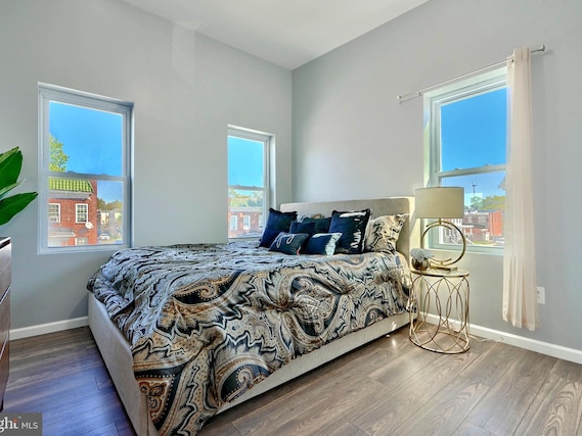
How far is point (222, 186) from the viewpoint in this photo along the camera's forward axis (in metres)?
3.64

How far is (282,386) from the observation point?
1.75 m

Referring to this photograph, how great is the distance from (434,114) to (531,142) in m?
0.95

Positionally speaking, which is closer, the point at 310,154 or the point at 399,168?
the point at 399,168

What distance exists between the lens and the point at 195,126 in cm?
344

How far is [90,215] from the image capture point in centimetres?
295

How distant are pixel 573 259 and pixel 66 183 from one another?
13.8ft

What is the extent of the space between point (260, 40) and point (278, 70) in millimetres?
677

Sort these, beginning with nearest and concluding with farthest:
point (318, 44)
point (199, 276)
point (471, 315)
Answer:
point (199, 276) < point (471, 315) < point (318, 44)

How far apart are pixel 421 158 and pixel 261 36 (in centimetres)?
233

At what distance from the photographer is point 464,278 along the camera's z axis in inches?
86.3

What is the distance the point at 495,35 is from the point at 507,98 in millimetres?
571

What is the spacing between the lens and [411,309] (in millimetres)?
2496

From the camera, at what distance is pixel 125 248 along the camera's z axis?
10.1 feet

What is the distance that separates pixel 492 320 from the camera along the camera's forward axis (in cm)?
238

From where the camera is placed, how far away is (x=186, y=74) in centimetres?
336

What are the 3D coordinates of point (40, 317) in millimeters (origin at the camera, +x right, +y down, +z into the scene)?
(-2169, 861, 2622)

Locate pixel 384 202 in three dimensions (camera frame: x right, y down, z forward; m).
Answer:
(0.93, -0.15, 2.93)

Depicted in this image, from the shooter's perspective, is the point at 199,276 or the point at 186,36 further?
the point at 186,36

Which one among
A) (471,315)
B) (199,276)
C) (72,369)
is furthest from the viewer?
(471,315)

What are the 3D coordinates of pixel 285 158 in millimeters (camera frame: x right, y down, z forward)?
(-69, -860, 4297)

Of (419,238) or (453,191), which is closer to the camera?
(453,191)

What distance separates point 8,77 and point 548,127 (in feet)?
13.9
